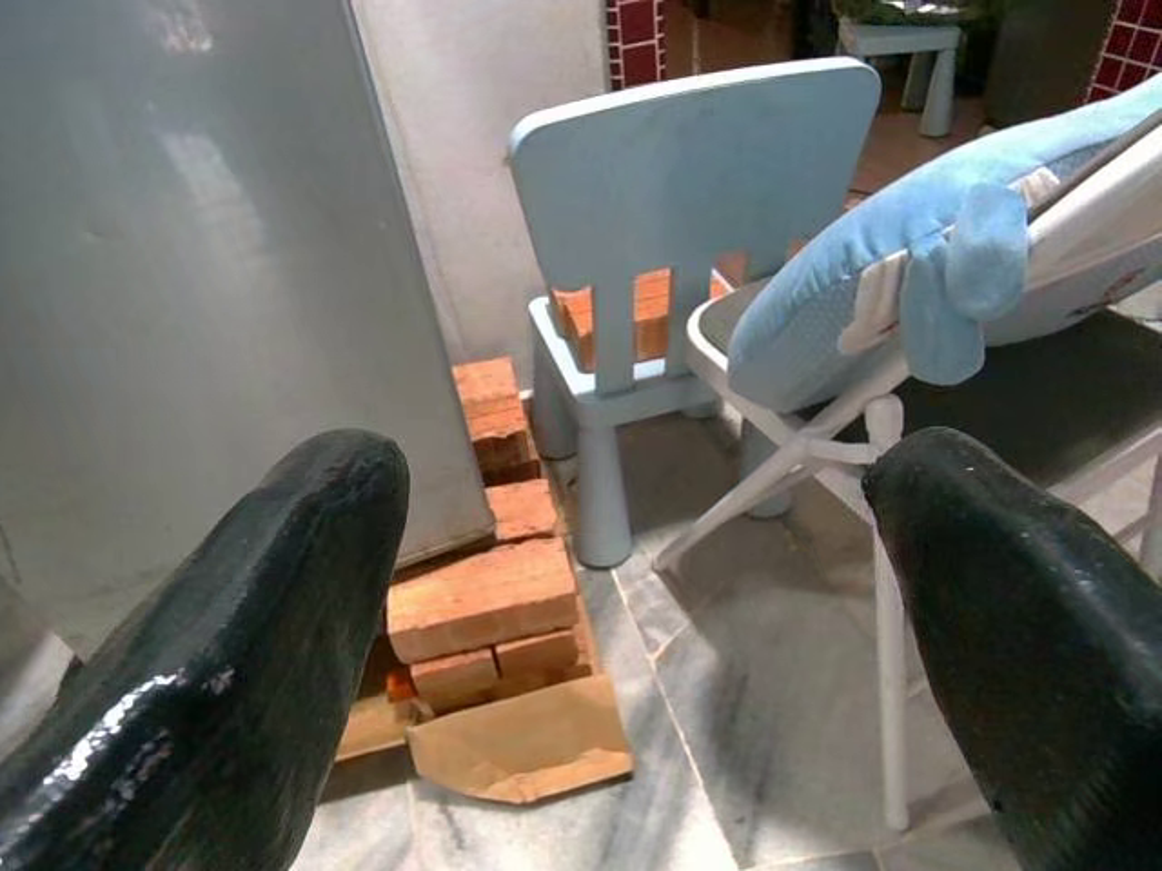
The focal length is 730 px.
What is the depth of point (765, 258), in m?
0.817
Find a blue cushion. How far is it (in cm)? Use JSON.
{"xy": [788, 363], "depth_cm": 54.3}
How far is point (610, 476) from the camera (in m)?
0.964
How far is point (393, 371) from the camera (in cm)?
67.4
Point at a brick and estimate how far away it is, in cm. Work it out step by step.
Location: (502, 594)
Edge pixels: (469, 558), (490, 644)
Apparent span = sqrt((490 - 469)^2 + (644 - 558)^2) = 89 px
Physical span ≈ 9.8 cm
Distance from the camera = focal length * physical span / apparent span = 730 * 9.8 / 89 = 80.4 cm
